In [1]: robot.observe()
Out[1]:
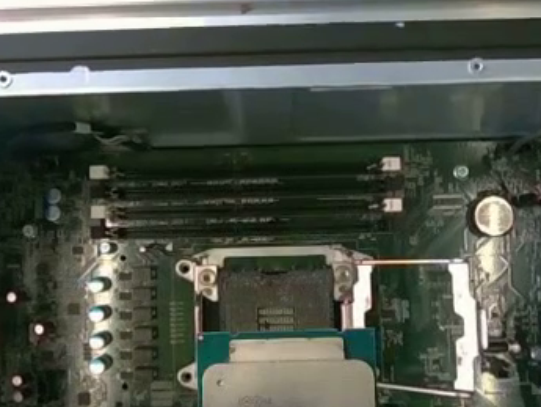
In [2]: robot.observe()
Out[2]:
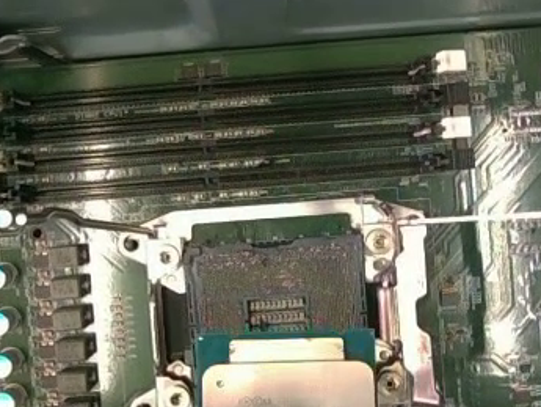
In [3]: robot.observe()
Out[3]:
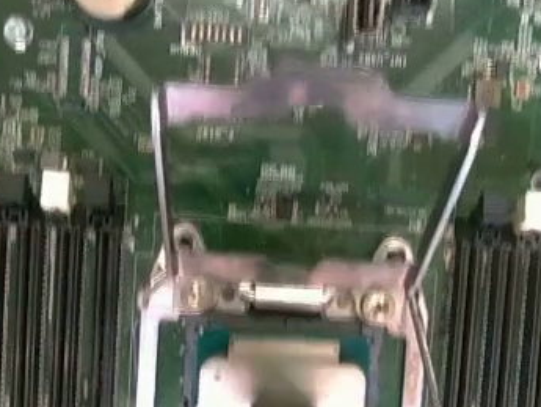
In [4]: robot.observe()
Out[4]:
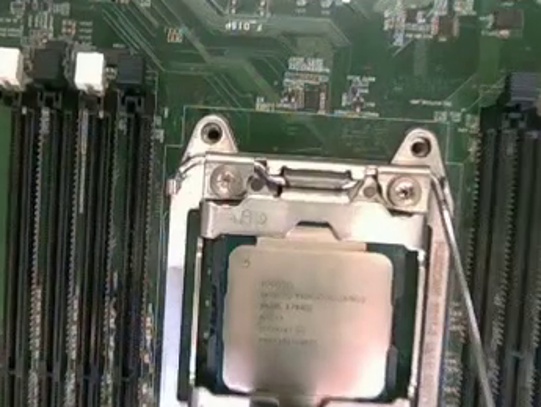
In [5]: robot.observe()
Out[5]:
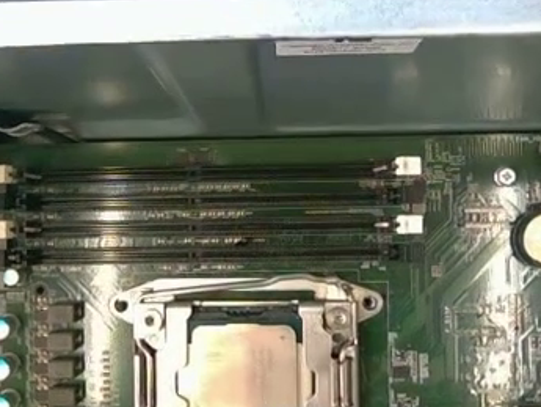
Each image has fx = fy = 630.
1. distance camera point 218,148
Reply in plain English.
The depth of point 218,148 is 23.9 centimetres.
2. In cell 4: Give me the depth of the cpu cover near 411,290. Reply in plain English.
The depth at the cpu cover near 411,290 is 16.6 centimetres.
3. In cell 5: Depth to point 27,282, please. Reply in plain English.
Point 27,282 is at a depth of 23.7 centimetres.
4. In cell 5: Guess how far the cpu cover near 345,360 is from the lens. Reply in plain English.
The picture puts the cpu cover near 345,360 at a depth of 22.9 centimetres.
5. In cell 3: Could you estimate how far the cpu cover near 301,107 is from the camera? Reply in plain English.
The z-distance from the camera to the cpu cover near 301,107 is 16.2 centimetres.
